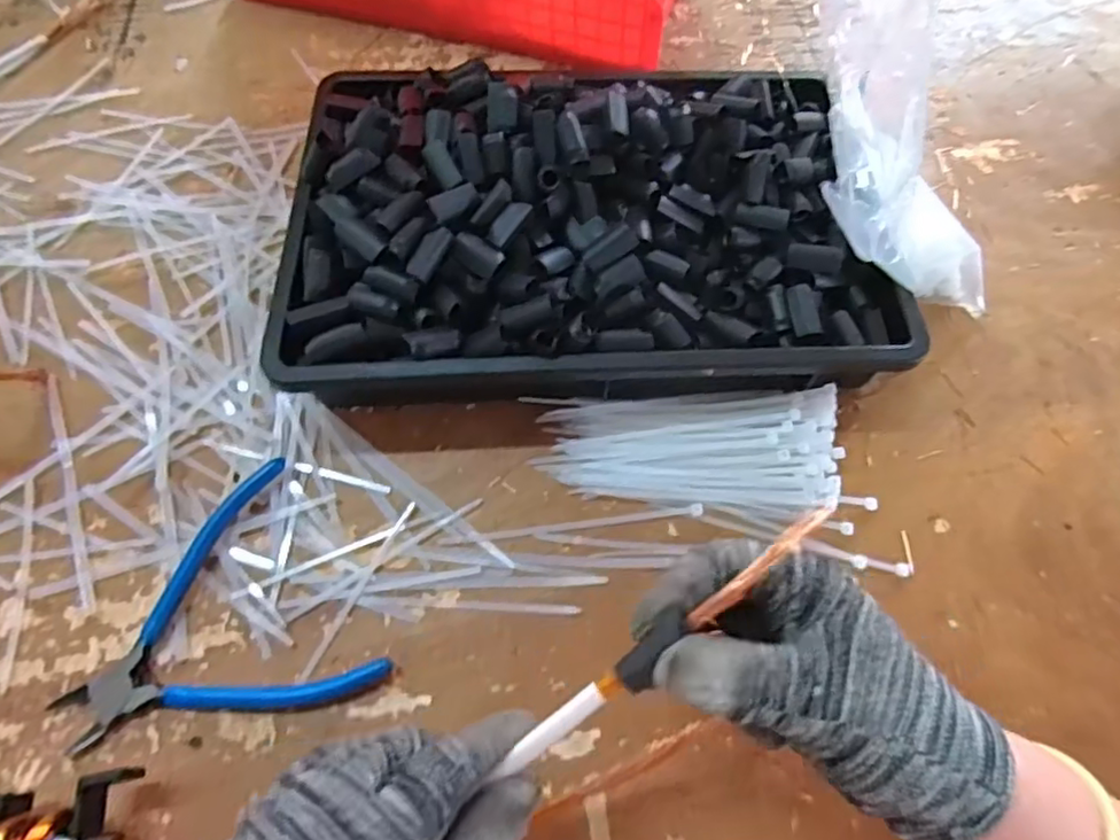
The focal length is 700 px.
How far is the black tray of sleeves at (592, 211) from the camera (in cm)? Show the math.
Edge pixels: (261, 336), (923, 319)
True size across the line of sight ≈ 42.0 cm
Size in the image = √((923 - 261)² + (336 - 319)²) = 662 px
Distance = focal length · true size / size in the image = 700 · 42.0 / 662 = 44.4 cm
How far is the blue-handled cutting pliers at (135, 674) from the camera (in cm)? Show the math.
Edge pixels: (280, 457), (70, 755)
True size across the line of sight ≈ 18.3 cm
Size in the image = √((280 - 70)² + (755 - 457)²) = 365 px
Distance = focal length · true size / size in the image = 700 · 18.3 / 365 = 35.1 cm
